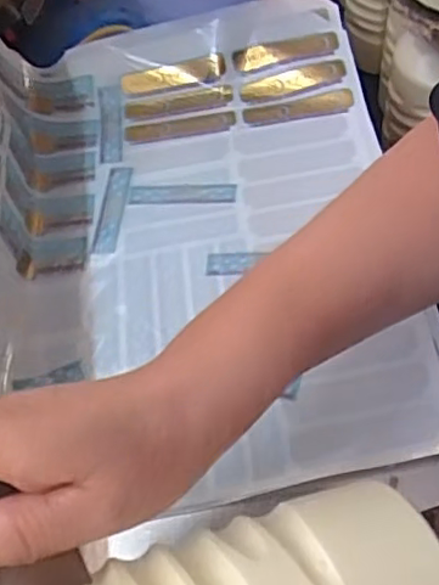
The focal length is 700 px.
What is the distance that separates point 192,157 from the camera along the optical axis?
578 millimetres

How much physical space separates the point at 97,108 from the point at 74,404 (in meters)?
0.397

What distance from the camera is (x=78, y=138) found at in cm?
60.9

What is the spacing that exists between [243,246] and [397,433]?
174 mm

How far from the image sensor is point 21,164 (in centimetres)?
56.1

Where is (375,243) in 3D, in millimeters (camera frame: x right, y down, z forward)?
(79, -25, 350)

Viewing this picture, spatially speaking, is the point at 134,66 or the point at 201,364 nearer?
the point at 201,364

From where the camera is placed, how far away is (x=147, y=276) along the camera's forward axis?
524 millimetres

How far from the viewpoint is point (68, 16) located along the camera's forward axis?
689mm

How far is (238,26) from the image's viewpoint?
594 millimetres

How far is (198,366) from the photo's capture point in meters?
0.307

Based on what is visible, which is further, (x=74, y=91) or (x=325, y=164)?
(x=74, y=91)

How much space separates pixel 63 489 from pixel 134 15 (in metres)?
0.519

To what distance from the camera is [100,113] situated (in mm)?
617

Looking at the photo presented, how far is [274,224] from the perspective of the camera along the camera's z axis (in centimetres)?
52.6

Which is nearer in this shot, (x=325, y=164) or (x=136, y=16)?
(x=325, y=164)

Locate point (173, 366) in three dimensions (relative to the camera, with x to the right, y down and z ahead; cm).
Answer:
(-1.9, 3.2, 31.3)

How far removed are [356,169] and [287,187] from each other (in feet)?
0.186

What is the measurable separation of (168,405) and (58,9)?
1.739 feet

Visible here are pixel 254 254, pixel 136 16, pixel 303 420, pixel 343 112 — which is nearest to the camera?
pixel 303 420

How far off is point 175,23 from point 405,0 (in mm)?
208

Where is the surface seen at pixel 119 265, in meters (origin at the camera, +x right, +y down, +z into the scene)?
(-0.072, -0.021, 0.533)

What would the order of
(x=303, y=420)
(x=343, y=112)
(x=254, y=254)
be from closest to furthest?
(x=303, y=420), (x=254, y=254), (x=343, y=112)
